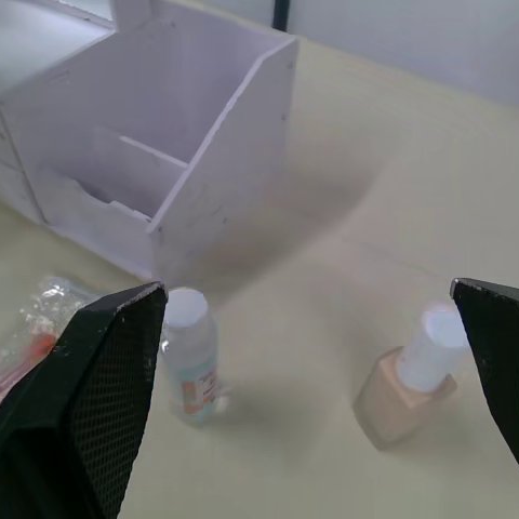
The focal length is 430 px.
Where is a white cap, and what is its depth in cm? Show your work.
Pixel: (427, 361)
Opposite edges: (414, 339), (455, 362)
Span in the image = √((455 − 414)² + (362 − 339)²) = 47 px
True span ≈ 2.1 cm
Distance from the camera = focal length × true span ÷ span in the image = 430 × 2.1 ÷ 47 = 19.2 cm
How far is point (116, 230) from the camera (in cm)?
29.6
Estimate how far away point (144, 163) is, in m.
0.322
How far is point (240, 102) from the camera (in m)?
0.291
